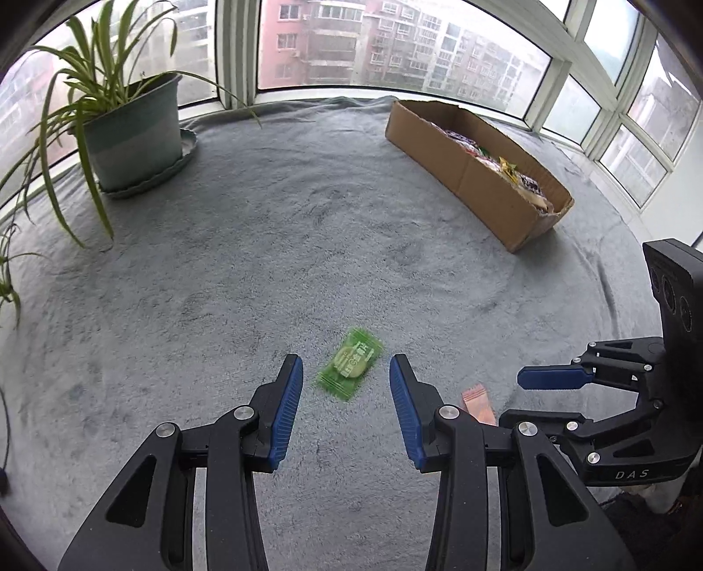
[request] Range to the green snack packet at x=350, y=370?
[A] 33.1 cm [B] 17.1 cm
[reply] [B]
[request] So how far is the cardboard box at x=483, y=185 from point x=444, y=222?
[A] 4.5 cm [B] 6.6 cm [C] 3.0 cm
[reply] [B]
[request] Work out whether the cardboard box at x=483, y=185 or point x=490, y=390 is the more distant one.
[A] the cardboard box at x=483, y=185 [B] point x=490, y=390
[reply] [A]
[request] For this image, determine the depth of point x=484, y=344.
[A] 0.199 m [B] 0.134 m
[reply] [A]
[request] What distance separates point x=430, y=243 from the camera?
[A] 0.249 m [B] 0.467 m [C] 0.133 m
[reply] [A]
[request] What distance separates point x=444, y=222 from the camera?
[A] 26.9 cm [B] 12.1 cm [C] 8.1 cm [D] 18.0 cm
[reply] [A]
